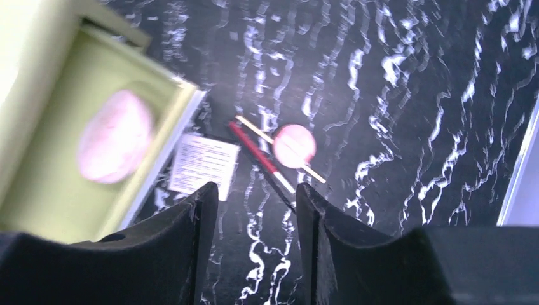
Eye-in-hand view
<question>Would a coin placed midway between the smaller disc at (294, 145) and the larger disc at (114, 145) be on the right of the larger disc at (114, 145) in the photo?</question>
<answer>yes</answer>
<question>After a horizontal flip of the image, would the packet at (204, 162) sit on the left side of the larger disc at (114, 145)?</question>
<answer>yes</answer>
